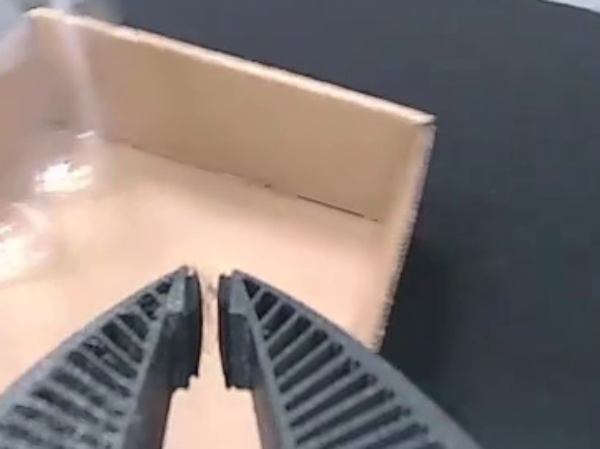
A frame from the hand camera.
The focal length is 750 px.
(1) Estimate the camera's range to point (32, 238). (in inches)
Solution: 10.0 in
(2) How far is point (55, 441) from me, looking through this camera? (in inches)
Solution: 3.6 in
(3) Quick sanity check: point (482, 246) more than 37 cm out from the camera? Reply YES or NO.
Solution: NO
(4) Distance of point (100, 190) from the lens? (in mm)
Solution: 280 mm
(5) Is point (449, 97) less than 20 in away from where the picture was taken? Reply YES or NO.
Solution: YES
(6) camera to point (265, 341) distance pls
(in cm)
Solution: 11.5 cm
